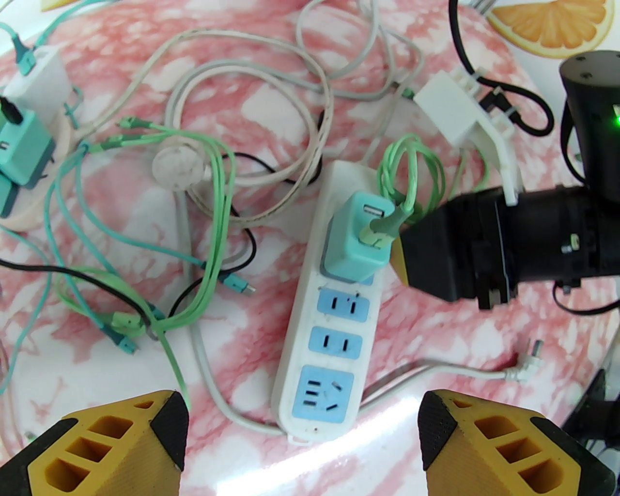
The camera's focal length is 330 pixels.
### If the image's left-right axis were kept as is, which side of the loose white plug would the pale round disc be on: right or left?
Left.

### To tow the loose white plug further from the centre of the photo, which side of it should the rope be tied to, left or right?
Right.

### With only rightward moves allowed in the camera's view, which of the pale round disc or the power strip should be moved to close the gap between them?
The pale round disc.

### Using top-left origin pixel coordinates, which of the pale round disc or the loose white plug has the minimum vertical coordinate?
The pale round disc.

